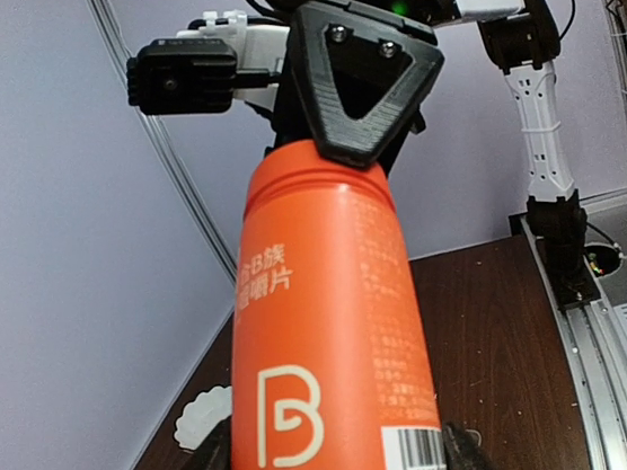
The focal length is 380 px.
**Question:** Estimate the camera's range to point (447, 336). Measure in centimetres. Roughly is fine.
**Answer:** Looks like 55 centimetres.

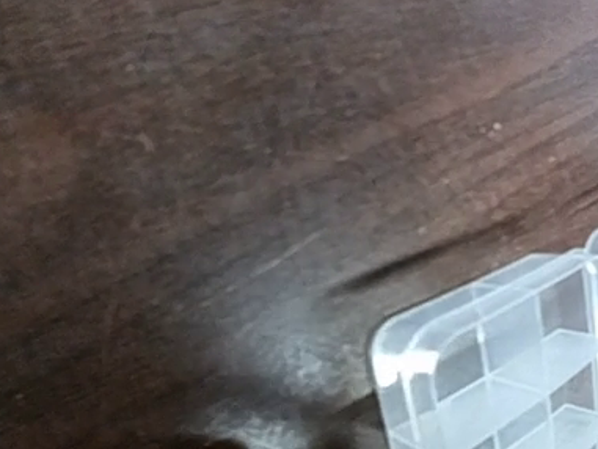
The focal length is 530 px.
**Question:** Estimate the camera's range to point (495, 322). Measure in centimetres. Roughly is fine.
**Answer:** Looks like 12 centimetres.

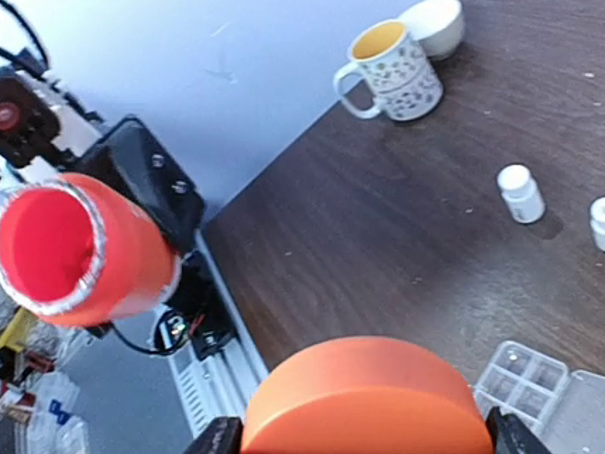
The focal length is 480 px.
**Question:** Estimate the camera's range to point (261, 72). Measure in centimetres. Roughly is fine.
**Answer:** Looks like 77 centimetres.

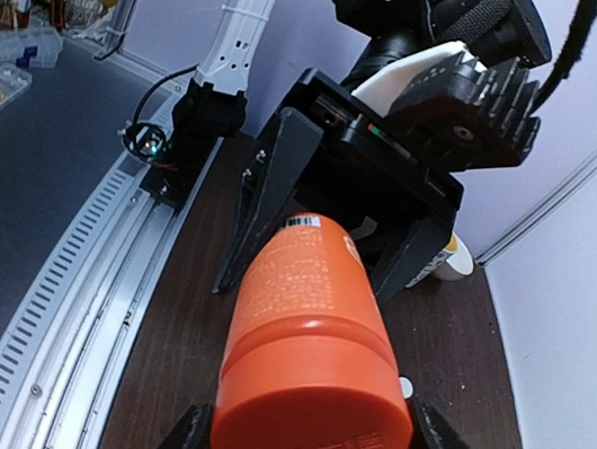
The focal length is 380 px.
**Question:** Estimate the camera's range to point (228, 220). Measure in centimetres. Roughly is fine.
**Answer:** Looks like 55 centimetres.

